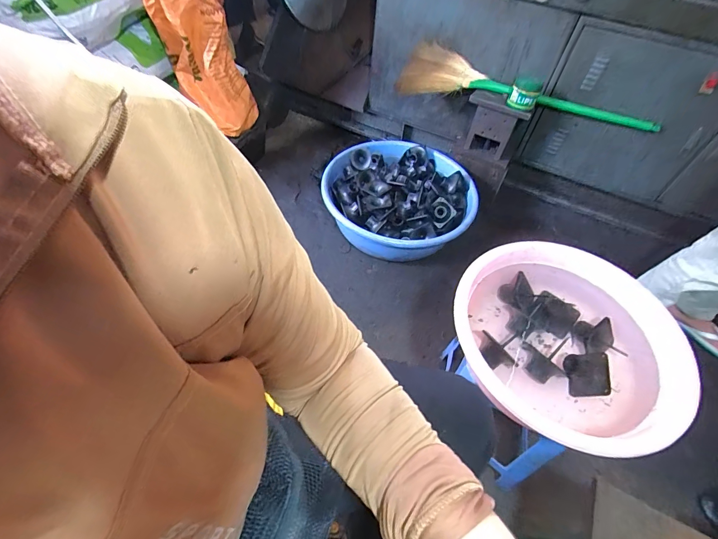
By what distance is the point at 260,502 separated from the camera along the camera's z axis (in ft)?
0.993

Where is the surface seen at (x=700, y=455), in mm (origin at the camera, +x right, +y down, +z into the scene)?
(1201, 653, 1245)

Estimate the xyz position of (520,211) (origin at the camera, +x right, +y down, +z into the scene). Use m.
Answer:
(0.826, -0.295, 1.807)

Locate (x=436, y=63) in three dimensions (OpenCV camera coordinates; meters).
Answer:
(0.337, -0.902, 1.548)

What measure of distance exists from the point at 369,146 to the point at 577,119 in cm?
87.4

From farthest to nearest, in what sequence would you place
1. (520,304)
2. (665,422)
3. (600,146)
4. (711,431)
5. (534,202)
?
(534,202) → (600,146) → (711,431) → (520,304) → (665,422)

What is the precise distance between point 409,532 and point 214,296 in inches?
7.12

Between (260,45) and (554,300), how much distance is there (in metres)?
2.355

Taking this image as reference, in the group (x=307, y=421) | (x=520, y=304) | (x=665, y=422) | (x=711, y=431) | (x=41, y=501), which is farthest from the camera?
(x=711, y=431)

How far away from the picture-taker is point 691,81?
1.271 metres

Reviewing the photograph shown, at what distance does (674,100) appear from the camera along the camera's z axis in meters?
1.345

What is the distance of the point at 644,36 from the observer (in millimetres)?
1226

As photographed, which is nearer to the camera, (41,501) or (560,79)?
(41,501)

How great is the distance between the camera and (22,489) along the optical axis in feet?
0.404

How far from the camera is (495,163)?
159.3 cm

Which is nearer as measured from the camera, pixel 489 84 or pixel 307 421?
pixel 307 421

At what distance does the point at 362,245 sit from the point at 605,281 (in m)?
0.826

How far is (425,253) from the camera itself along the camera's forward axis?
1370mm

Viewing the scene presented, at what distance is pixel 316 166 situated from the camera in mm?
1904

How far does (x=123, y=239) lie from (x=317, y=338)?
0.145 meters

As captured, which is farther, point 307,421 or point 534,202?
point 534,202

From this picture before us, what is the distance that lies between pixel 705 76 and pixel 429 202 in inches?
40.67

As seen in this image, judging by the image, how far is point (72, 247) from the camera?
0.426ft
